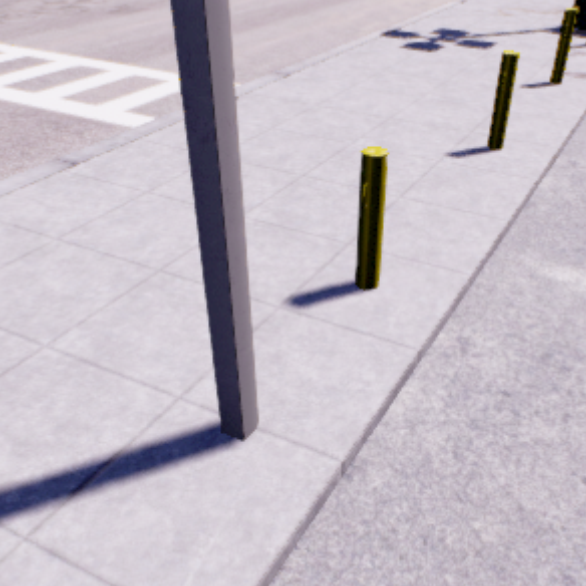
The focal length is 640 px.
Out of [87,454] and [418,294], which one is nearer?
[87,454]

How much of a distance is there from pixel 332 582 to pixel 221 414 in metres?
1.24

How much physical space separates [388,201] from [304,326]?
8.50 feet

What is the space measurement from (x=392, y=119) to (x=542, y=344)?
5486 mm

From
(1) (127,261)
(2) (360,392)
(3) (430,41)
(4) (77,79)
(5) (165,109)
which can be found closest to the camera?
(2) (360,392)

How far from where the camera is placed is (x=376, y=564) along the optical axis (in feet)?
11.1

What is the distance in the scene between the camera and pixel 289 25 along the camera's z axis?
17.2 m

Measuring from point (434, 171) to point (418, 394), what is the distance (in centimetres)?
407

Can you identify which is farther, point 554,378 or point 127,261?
point 127,261

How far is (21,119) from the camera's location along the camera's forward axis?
1054 cm

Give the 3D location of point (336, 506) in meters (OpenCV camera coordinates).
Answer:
(0.27, 1.29, 3.75)

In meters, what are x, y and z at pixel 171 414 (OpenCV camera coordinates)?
(-0.79, 0.82, 4.28)

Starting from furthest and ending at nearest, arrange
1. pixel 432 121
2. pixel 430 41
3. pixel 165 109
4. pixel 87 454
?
1. pixel 430 41
2. pixel 165 109
3. pixel 432 121
4. pixel 87 454

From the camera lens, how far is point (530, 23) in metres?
16.4

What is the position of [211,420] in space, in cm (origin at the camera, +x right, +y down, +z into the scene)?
(-52, 85, 422)

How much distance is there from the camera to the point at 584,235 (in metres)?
6.73

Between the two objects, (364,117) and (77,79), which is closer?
(364,117)

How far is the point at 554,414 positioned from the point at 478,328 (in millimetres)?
1125

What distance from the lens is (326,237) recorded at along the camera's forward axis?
6434 millimetres

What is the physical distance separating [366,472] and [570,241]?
3.99m

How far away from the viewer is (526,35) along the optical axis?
15.1 metres

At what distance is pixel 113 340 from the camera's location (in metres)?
5.02

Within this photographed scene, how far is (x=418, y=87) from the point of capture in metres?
11.2
